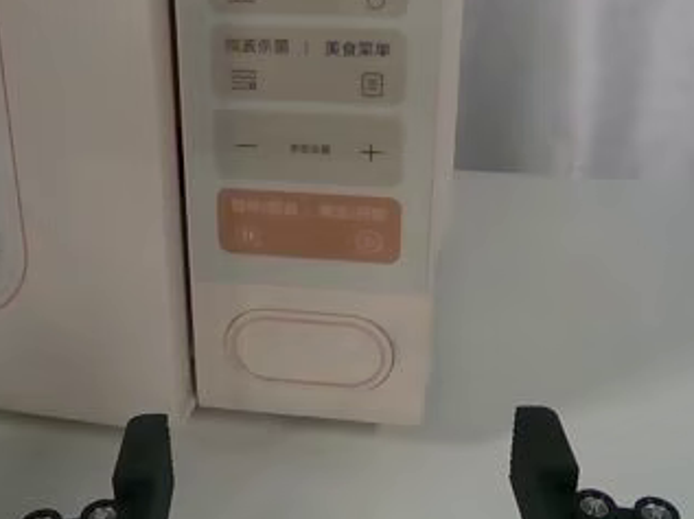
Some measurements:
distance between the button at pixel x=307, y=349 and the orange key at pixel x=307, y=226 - 46 millimeters.
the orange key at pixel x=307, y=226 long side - 59 millimeters.
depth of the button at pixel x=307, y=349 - 291 millimeters.
